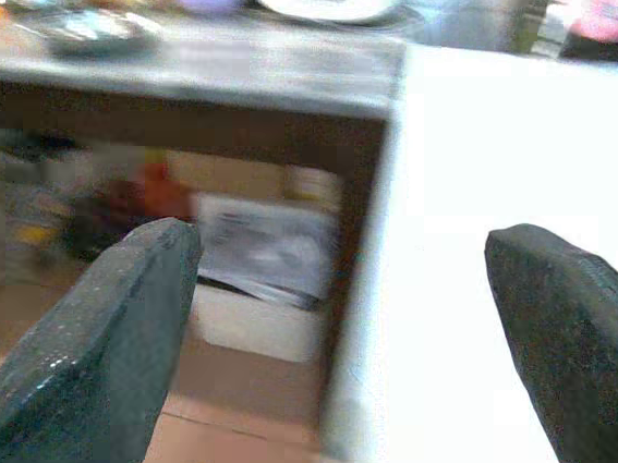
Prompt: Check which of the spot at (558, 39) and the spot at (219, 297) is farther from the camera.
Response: It's the spot at (219, 297).

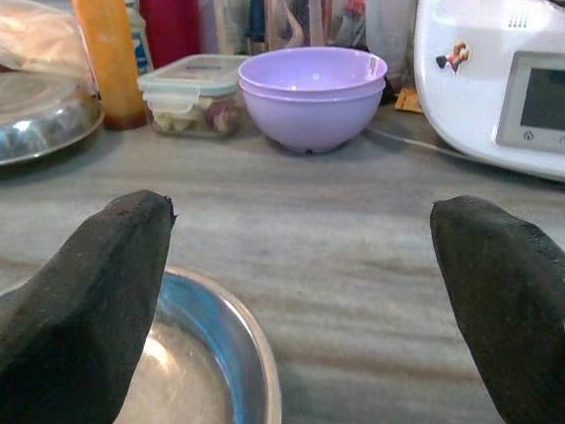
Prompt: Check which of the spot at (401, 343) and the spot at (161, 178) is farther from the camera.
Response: It's the spot at (161, 178).

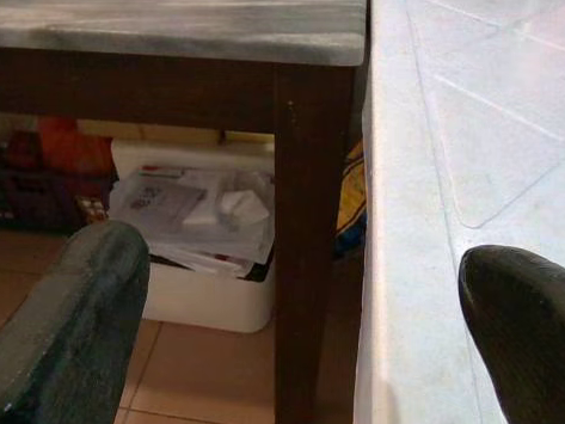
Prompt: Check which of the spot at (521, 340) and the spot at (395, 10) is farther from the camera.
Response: It's the spot at (395, 10).

